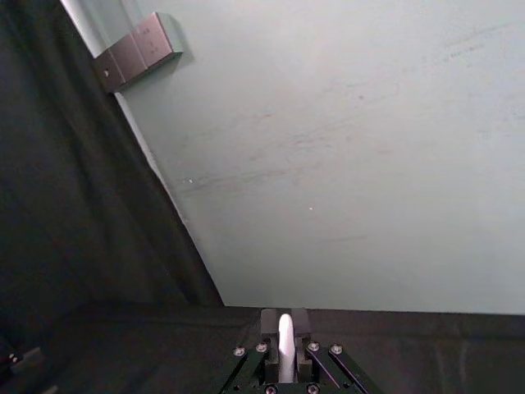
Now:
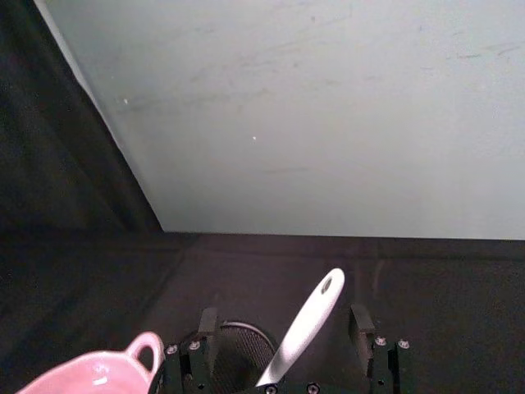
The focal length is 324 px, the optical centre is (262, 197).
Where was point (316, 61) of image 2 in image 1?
[367, 133]
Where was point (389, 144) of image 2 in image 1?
[453, 208]
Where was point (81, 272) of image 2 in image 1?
[151, 348]
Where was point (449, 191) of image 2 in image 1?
out of view
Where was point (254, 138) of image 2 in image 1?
[311, 209]
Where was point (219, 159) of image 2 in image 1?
[277, 230]
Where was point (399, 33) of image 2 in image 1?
[450, 101]
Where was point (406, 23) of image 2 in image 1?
[455, 92]
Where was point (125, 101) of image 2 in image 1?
[190, 181]
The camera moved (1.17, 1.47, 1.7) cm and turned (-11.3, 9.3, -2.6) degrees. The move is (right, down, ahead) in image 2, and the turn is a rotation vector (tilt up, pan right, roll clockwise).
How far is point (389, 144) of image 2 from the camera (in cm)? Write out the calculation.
In image 1: (453, 208)
Lens distortion: small
Corrected for the turn = (453, 208) rotated by (11.3, -9.3, 2.6) degrees = (390, 152)
Disparity in y = 152 - 144 = 8 px, too small to triangulate
Depth by eye ~ 66.1 cm
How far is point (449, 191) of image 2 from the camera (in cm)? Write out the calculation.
In image 1: out of view, so can't triangulate
Depth by eye ~ 67.6 cm
